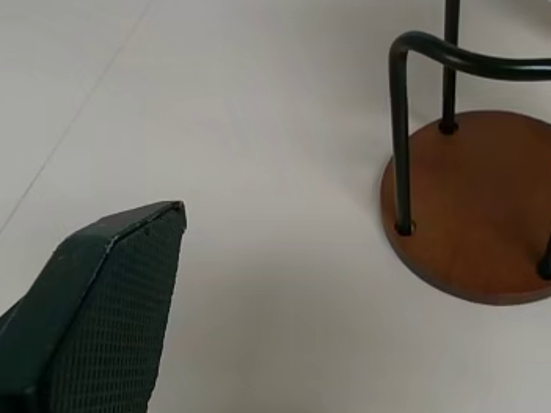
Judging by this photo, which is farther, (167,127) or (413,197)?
(167,127)

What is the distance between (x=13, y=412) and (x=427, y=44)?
0.491 ft

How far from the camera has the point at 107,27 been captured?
417 millimetres

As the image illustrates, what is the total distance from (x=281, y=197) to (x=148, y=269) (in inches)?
8.56

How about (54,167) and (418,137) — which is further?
(54,167)

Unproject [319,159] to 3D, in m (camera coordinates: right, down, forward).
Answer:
(0.023, -0.024, 0.315)

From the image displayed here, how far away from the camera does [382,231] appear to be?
28.5 cm

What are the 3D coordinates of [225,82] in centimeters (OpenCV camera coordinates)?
(-2.9, -7.3, 36.3)

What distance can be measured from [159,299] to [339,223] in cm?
20.2

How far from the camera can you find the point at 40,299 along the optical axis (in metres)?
0.071

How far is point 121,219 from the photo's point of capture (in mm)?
92

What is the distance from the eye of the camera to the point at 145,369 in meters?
0.088

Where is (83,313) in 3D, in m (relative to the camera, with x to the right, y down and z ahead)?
(-0.021, 0.012, 0.069)

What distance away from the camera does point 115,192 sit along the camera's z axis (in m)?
0.332

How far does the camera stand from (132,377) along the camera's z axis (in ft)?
0.271

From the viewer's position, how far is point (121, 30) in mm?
412

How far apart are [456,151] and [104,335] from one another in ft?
0.810

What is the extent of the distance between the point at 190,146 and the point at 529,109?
18.0cm

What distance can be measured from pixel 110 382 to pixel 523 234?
0.737 ft

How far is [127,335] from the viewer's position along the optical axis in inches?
3.20
